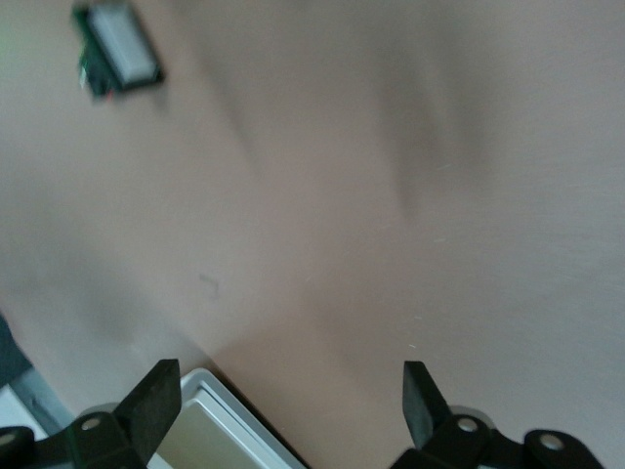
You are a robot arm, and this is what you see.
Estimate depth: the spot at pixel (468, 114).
17.9 centimetres.

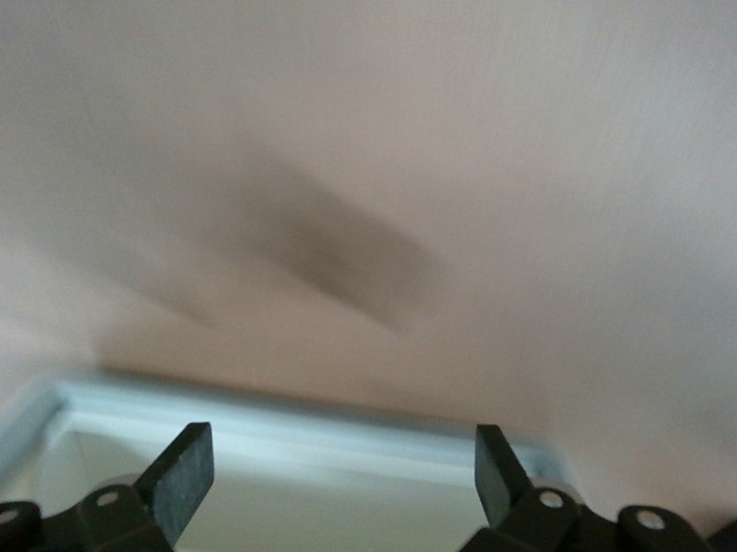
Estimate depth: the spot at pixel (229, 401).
23.5 centimetres.

